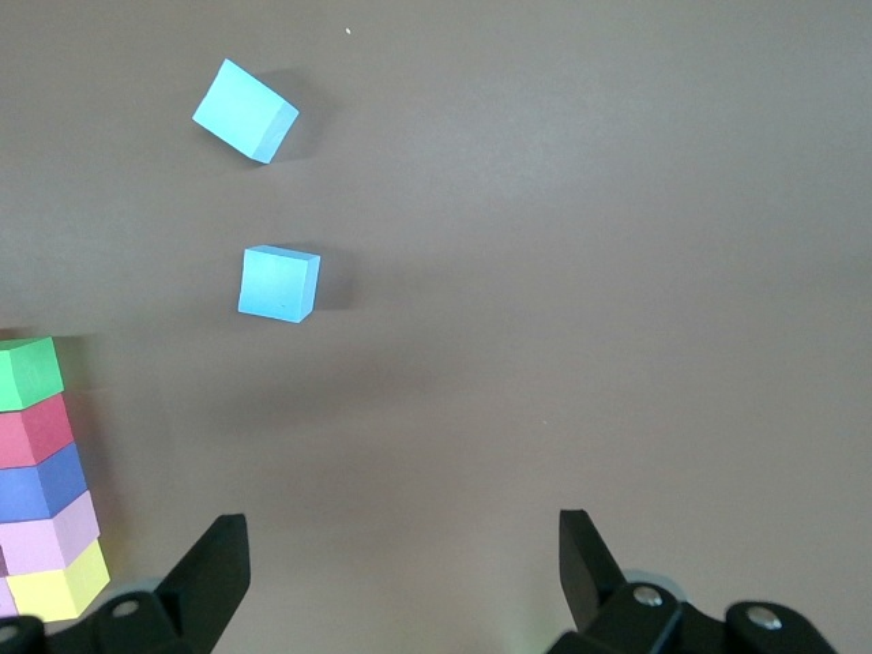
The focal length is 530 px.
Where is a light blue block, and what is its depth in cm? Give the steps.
Location: (240, 109)
Endpoints: (226, 142), (265, 84)
Size in the image = √((265 - 226)² + (142 - 84)²) = 70 px
Physical size ≈ 6.1 cm
Depth = focal length · physical size / size in the image = 530 · 6.1 / 70 = 46.2 cm
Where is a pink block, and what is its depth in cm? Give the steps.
Location: (34, 432)
Endpoints: (24, 411), (41, 461)
Size in the image = √((41 - 24)² + (461 - 411)²) = 53 px
Physical size ≈ 5.6 cm
Depth = focal length · physical size / size in the image = 530 · 5.6 / 53 = 56.0 cm
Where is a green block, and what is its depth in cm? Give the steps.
Location: (32, 380)
Endpoints: (32, 338), (32, 405)
Size in the image = 405 - 338 = 67 px
Physical size ≈ 6.8 cm
Depth = focal length · physical size / size in the image = 530 · 6.8 / 67 = 53.8 cm
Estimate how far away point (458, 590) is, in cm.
64.3
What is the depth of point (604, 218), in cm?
54.8
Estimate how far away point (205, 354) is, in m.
0.570
